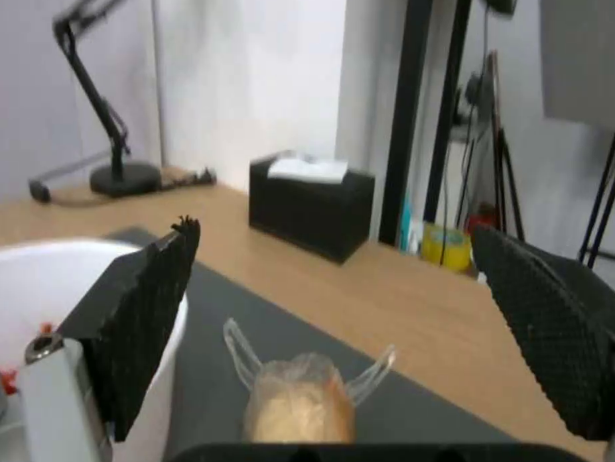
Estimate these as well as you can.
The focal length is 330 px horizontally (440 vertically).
viewer distance to the tan bag located at 298,404 (centimeters) ... 25
pixel 518,225 z distance from camera (centimeters) ... 235
range to pixel 579,162 (centimeters) ... 209
measured depth of pixel 346,54 (centimeters) ... 63
pixel 372,65 or pixel 157,429 nearer camera ... pixel 157,429
camera range to pixel 561,173 (centimeters) ... 216
pixel 59,342 distance from lens (centimeters) ... 7
